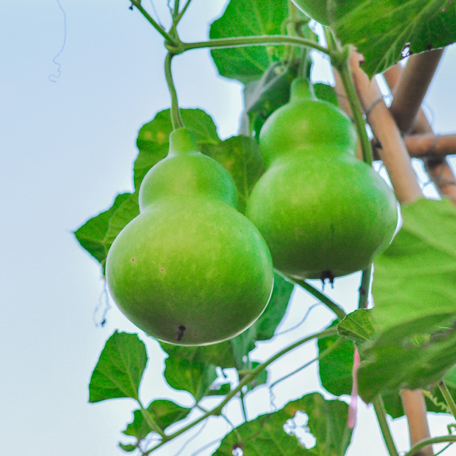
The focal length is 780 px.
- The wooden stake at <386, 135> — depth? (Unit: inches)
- Approx. 31.0 inches
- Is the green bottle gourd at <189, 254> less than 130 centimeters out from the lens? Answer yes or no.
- Yes
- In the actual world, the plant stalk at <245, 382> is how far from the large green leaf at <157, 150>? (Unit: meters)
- Approx. 0.243 meters
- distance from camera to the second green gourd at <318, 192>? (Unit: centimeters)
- Approx. 59.2 centimeters
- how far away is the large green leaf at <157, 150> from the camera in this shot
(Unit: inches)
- Approx. 30.6 inches
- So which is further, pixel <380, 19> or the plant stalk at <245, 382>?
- The plant stalk at <245, 382>
